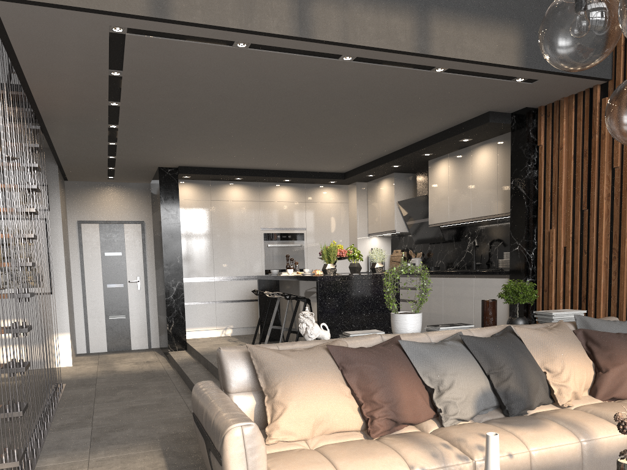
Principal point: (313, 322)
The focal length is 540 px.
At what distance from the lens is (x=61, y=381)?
20.4 feet

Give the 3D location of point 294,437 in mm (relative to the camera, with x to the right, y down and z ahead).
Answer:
(-94, 564, 2614)

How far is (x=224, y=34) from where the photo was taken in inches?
127

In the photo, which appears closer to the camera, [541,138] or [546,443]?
[546,443]

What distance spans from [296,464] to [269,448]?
28 centimetres

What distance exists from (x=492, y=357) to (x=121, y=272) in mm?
6812

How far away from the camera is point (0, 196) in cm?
336

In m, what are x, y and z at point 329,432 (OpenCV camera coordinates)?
(0.08, 0.56, 2.70)

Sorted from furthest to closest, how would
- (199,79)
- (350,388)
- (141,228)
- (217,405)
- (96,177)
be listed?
(141,228)
(96,177)
(199,79)
(350,388)
(217,405)

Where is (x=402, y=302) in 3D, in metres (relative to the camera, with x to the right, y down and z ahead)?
(1.20, -0.27, 7.24)

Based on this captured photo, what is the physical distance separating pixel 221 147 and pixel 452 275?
9.96 ft

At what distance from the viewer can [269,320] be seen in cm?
733

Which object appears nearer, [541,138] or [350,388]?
[350,388]

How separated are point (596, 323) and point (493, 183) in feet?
8.29

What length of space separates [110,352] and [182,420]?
4535mm

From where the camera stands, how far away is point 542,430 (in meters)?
2.70

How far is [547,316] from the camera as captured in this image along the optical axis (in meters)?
4.05

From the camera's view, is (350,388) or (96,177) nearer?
(350,388)

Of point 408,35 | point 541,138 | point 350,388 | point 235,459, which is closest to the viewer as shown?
point 235,459

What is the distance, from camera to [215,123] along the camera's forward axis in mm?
5192

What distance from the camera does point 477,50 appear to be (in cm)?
376

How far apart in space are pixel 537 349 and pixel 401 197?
4.79 m

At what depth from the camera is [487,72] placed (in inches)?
157
